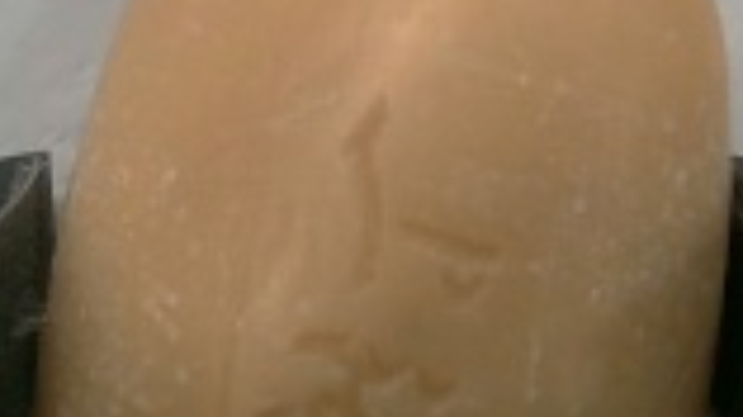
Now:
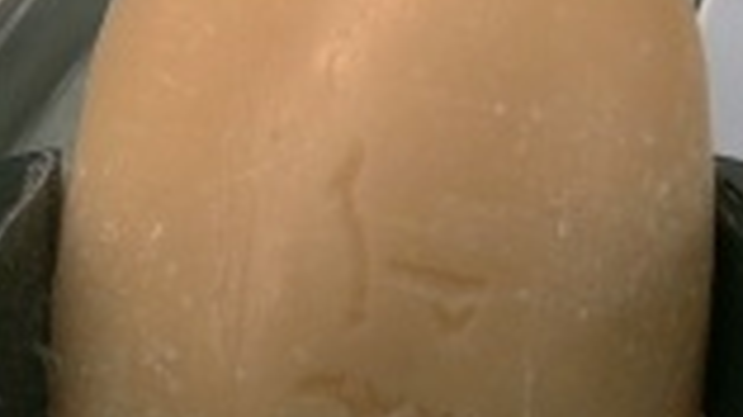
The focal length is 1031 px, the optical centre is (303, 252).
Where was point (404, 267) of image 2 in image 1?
moved
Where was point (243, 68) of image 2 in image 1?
moved
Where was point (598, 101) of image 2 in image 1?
moved
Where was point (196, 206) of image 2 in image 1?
moved
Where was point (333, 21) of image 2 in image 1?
moved
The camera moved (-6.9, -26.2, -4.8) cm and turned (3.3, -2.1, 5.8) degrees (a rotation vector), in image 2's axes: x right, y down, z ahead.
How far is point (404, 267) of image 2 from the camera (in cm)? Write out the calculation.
Match in image 1: it moved, so can't triangulate
Estimated depth ~ 8.0 cm
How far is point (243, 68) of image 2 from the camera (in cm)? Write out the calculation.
Match in image 1: it moved, so can't triangulate
Estimated depth ~ 8.3 cm
